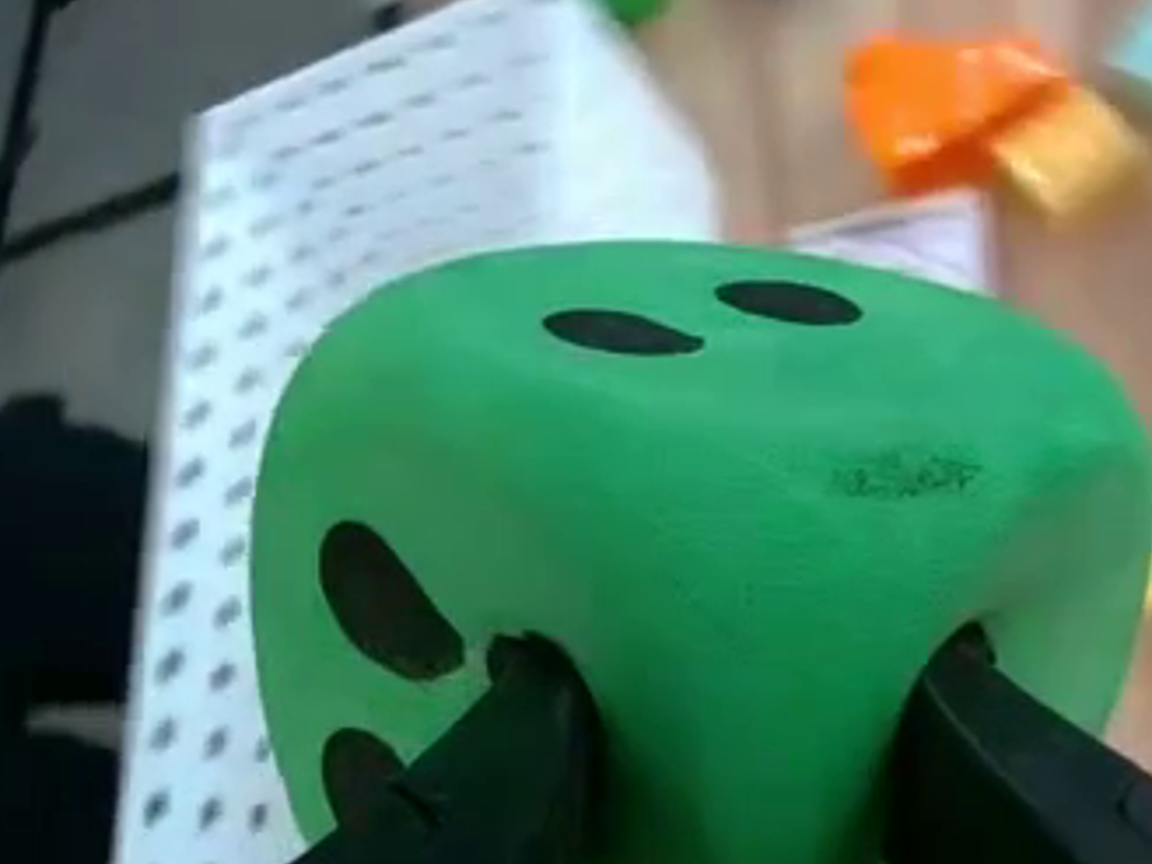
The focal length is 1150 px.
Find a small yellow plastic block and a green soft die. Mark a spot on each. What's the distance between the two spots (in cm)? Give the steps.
Small yellow plastic block: pixel (1073, 155), depth ~ 35.0 cm
Green soft die: pixel (737, 463), depth ~ 7.9 cm
Difference in the image plane ~ 16.4 cm
Depth difference = 35.0 - 7.9 = 27.1 cm
Straight-line distance = sqrt(difference in the image plane**2 + depth difference**2) = sqrt(16.4**2 + 27.1**2) = 31.7 cm
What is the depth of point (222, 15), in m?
2.146
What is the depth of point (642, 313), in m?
0.107
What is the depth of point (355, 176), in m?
0.387
